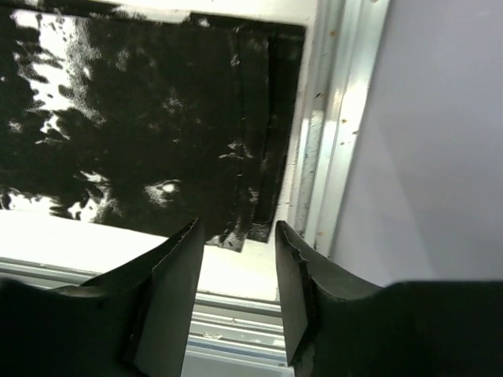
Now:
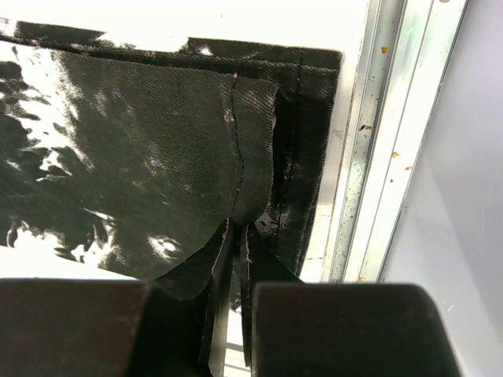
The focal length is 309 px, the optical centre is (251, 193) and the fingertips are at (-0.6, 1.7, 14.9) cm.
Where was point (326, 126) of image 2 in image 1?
[295, 84]
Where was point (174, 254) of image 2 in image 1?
[172, 196]
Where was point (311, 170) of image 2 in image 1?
[284, 119]
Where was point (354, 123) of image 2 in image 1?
[312, 89]
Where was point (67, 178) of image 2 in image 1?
[65, 142]
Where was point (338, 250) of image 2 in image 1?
[301, 202]
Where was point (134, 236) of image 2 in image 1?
[131, 189]
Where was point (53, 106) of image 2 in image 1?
[63, 69]
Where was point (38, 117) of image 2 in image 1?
[47, 79]
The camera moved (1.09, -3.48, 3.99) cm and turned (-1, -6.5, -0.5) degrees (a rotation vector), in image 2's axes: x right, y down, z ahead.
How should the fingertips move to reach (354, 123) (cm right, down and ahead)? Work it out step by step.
Match in image 1: (312, 89)
Lens distortion: small
Corrected for the turn = (312, 89) rotated by (1, 6.5, 0.5) degrees = (351, 80)
Parallax in y = 80 − 123 = -43 px
Pixels from centre = 80 − 193 = -113 px
Depth = (focal length × move down − pixels from centre × move ahead) / parallax = (309 × (-3.48) − (-113) × 3.99) / (-43) = (-1075.32 − (-450.87)) / (-43) = -624.45 / (-43) = 14.5 cm
Right of the camera = (x − centre x) × depth / focal length = (354 − 251) × 14.5 / 309 = 4.8 cm
Down from the camera = (y − centre y) × depth / focal length = (123 − 193) × 14.5 / 309 = -3.3 cm
Offset = (right, down, depth) − fingertips = (4.8, -3.3, 14.5) − (-0.6, 1.7, 14.9) = (5.4, -5.0, -0.4) cm
Between the fingers? no
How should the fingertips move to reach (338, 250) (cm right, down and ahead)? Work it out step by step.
Match in image 1: (301, 202)
Lens distortion: small
Corrected for the turn = (301, 202) rotated by (1, 6.5, 0.5) degrees = (338, 197)
Parallax in y = 197 − 250 = -53 px
Pixels from centre = 197 − 193 = 4 px
Depth = (focal length × move down − pixels from centre × move ahead) / parallax = (309 × (-3.48) − 4 × 3.99) / (-53) = (-1075.32 − 15.96) / (-53) = -1091.28 / (-53) = 20.6 cm
Right of the camera = (x − centre x) × depth / focal length = (338 − 251) × 20.6 / 309 = 5.8 cm
Down from the camera = (y − centre y) × depth / focal length = (250 − 193) × 20.6 / 309 = 3.8 cm
Offset = (right, down, depth) − fingertips = (5.8, 3.8, 20.6) − (-0.6, 1.7, 14.9) = (6.4, 2.1, 5.7) cm
Between the fingers? no
